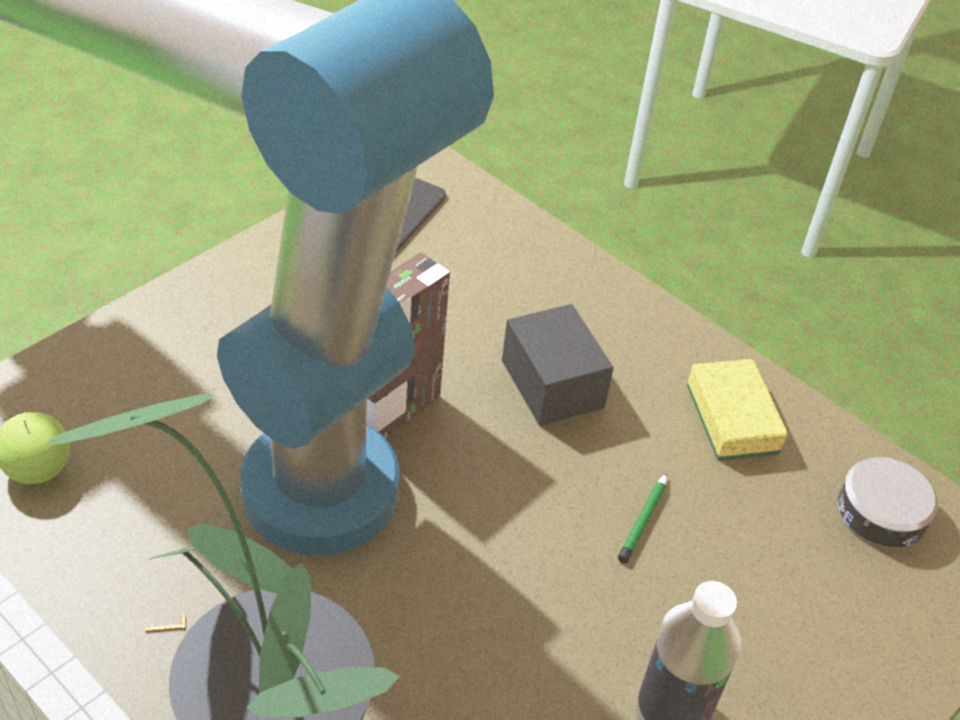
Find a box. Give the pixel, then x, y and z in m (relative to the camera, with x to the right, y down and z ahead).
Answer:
[556,364], at (0.073, 0.004, 1.196)

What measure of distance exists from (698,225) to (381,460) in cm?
148.0

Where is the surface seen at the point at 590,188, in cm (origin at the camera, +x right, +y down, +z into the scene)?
(22.3, -34.6, 252.6)

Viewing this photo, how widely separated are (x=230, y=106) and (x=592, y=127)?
1913 mm

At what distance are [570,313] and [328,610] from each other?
1.479 feet

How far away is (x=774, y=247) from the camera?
2.442 metres

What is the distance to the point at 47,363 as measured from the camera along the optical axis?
4.032 feet

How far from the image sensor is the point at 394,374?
3.359ft

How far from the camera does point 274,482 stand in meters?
1.106

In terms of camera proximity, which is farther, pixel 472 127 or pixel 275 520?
pixel 275 520

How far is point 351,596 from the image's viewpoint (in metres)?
1.072

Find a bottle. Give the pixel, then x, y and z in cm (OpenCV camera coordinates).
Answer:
[691,658], at (15.4, 21.8, 91.2)

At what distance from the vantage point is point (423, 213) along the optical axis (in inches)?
55.75

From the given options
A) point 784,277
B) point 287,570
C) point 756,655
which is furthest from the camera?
point 784,277

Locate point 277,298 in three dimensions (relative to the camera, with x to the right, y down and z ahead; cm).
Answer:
(-15.0, -4.6, 93.0)

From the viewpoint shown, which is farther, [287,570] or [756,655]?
[756,655]

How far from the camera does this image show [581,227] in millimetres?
2440

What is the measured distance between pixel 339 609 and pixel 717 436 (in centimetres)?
45.0

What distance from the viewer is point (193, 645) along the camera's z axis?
2.906 ft
